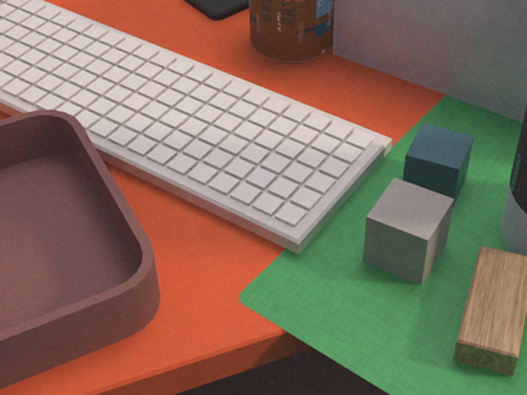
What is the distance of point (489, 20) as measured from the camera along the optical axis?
66.3 cm

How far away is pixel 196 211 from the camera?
2.089 ft

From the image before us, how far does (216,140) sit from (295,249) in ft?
0.38

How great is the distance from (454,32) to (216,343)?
1.021 ft

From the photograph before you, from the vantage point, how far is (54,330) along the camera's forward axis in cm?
52.1

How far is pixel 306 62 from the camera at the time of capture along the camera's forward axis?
2.512ft

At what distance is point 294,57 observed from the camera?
755mm

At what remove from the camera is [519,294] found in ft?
1.80

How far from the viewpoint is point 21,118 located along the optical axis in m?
0.65

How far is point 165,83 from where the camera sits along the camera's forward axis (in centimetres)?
71.9

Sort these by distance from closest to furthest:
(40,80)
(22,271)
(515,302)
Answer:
(515,302) < (22,271) < (40,80)

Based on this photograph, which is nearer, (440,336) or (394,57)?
(440,336)

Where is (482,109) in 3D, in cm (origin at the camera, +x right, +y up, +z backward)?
(17.6, 7.0, -71.3)

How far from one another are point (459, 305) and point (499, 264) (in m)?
0.04

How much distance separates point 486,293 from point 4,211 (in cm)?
33.7

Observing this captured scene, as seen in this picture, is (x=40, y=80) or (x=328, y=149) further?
(x=40, y=80)

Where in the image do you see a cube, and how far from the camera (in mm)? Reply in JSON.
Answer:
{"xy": [407, 230], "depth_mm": 559}

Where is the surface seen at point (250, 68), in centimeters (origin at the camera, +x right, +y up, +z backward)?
(-1.1, 11.0, -76.1)
